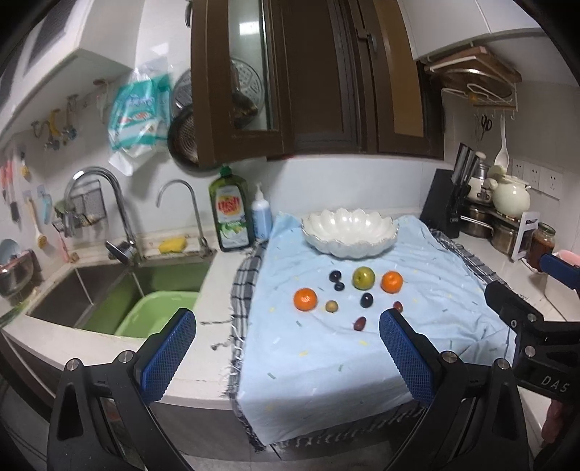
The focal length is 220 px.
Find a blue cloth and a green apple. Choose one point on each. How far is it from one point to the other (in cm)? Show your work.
Blue cloth: at (313, 373), depth ≈ 27.4 cm
Green apple: at (363, 277), depth ≈ 42.9 cm
Difference across the image ≈ 16.5 cm
Depth difference = 42.9 − 27.4 = 15.5 cm
Distance = √(difference across the image² + depth difference²) = √(16.5² + 15.5²) = 22.6 cm
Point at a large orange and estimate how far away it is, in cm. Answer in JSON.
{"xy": [391, 282], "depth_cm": 41.3}
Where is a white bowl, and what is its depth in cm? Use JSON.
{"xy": [345, 234], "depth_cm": 69.6}
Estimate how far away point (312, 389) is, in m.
0.253
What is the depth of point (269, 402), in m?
0.244
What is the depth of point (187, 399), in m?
0.237
